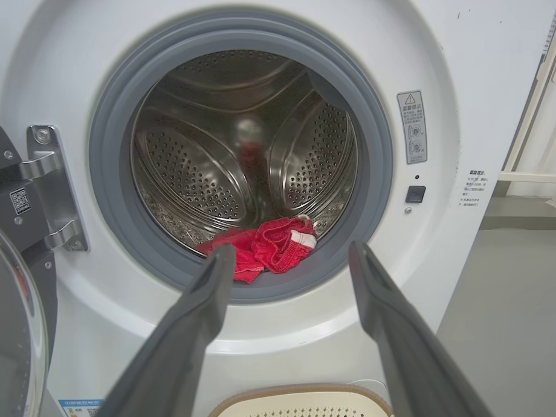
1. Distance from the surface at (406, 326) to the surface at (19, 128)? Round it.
I'd say 37 centimeters.
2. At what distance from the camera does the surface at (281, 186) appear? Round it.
Close to 72 centimeters.
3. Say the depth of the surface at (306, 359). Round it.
Estimated at 44 centimeters.
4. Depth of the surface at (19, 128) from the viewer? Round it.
Somewhere near 29 centimeters.
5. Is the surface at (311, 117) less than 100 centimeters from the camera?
Yes
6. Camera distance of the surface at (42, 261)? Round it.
About 29 centimeters from the camera.
